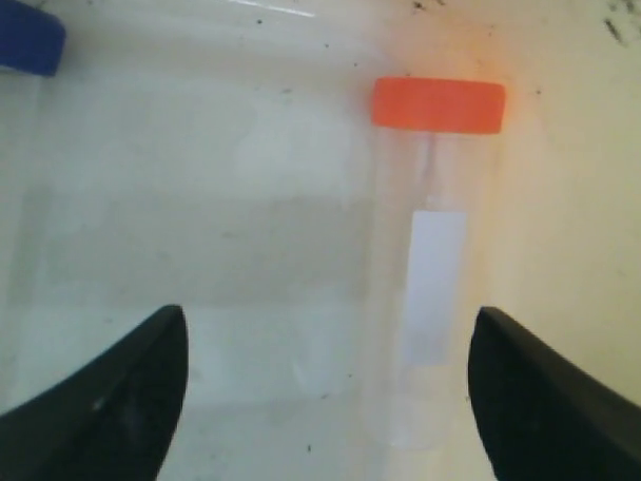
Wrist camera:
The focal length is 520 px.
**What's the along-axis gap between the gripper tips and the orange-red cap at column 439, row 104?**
Approximately 2.9 cm

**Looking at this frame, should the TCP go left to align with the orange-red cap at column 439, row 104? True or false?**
False

